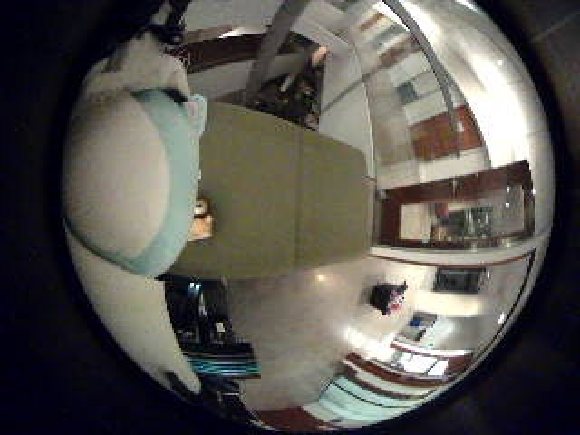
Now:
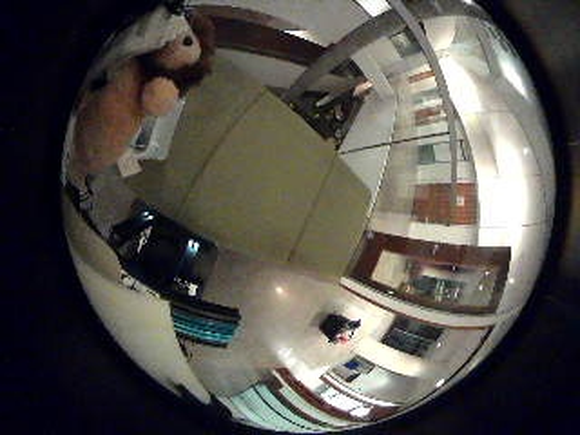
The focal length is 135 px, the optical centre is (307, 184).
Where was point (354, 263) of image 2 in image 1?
[377, 230]
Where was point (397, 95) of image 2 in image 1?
[355, 48]
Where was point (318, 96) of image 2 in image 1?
[277, 82]
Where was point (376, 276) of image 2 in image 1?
[404, 233]
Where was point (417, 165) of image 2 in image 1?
[402, 107]
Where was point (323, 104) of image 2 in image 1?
[288, 86]
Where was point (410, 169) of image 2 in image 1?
[396, 113]
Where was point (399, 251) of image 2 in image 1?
[418, 199]
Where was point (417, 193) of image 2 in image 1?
[413, 134]
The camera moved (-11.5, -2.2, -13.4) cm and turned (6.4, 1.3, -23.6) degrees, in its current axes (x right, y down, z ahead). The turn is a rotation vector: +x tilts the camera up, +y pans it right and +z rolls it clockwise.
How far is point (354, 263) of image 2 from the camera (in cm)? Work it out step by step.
Same point in image 1: (377, 230)
Lens distortion: too large to triangulate
Estimated depth ≈ 179.8 cm
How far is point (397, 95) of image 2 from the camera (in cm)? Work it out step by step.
Same point in image 1: (355, 48)
Lens distortion: too large to triangulate
Estimated depth ≈ 369.9 cm
